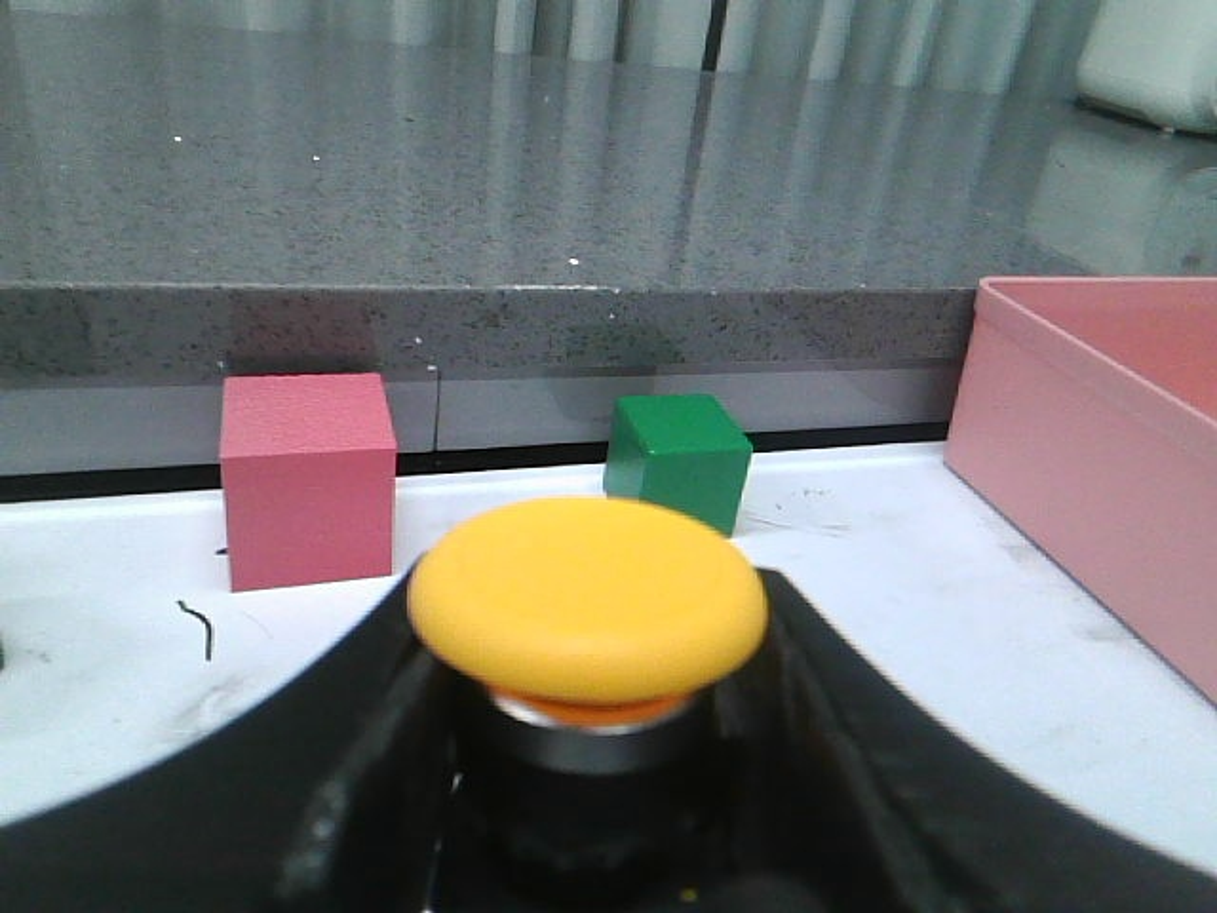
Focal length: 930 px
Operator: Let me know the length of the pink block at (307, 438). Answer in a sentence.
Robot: It comes to about 8.2 centimetres.
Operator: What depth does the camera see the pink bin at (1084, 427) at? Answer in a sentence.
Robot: I'd estimate 40.8 centimetres.
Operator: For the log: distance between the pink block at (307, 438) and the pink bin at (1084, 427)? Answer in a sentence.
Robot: The distance is about 32.4 centimetres.
